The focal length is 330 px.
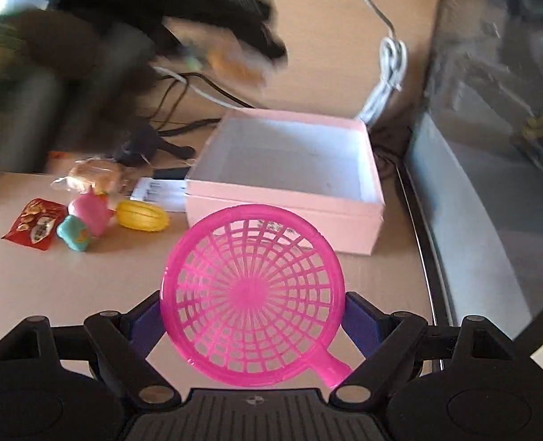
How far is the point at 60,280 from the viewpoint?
282 mm

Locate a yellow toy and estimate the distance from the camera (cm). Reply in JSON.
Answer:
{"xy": [143, 215], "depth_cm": 33.3}

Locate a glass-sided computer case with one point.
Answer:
[519,117]

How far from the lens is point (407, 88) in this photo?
41.9 cm

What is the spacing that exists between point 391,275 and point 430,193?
9.8 cm

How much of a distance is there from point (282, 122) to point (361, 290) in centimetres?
25.4

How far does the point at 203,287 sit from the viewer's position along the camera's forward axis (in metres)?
0.117

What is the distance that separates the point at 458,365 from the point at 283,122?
1.371 feet

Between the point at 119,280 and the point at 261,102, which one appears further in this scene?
the point at 261,102

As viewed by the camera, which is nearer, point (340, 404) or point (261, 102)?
point (340, 404)

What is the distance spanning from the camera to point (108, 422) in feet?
0.146

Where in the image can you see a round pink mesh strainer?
(252,296)

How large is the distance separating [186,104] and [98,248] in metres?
0.297

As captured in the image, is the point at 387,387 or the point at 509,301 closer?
the point at 387,387

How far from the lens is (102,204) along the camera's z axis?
1.084 ft

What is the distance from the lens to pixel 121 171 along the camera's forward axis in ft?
1.281

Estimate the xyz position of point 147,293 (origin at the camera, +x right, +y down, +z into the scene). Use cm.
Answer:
(-11.3, 6.7, 28.5)

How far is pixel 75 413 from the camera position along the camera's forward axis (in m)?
0.044

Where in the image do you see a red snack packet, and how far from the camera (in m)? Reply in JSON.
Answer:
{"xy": [35, 222], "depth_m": 0.318}

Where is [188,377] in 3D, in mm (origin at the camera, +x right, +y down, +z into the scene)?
(-62, 121, 231)

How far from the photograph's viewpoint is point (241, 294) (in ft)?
0.390

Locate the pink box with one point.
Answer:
(282, 201)
